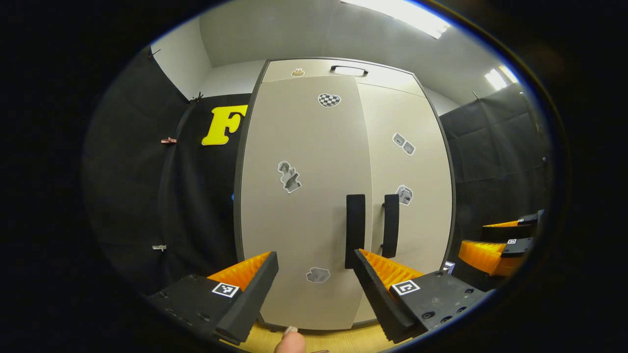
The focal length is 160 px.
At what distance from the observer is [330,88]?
11.70 inches

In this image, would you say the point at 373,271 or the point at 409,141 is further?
the point at 409,141

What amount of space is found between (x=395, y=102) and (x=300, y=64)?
1.068 feet

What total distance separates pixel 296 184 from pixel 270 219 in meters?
0.087

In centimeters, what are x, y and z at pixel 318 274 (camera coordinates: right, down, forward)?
(1.1, 19.5, 23.4)

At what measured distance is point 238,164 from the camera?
11.89 inches

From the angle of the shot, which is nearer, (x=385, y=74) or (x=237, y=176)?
(x=237, y=176)

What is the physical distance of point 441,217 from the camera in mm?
284

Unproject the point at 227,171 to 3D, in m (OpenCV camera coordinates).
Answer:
(-0.467, -0.049, 0.775)

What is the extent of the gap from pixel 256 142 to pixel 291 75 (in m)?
0.285

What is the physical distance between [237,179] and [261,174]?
6.1 cm

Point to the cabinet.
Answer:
[343, 196]

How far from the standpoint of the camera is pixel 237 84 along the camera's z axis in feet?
3.436

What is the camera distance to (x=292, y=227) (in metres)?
0.257

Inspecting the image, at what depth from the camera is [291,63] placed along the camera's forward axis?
38.4cm

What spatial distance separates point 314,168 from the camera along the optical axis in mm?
267

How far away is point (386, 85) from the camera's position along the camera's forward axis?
364 millimetres

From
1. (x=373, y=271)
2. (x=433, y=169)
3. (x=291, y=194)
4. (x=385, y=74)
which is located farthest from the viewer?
(x=385, y=74)
